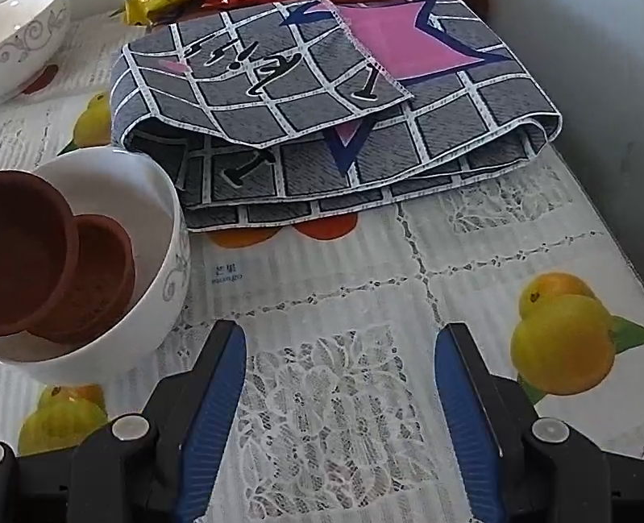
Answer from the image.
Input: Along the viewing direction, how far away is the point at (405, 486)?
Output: Approx. 18.6 centimeters
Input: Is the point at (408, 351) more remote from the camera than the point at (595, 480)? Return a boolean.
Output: True
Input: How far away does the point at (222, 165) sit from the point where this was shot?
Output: Approx. 27.1 centimeters
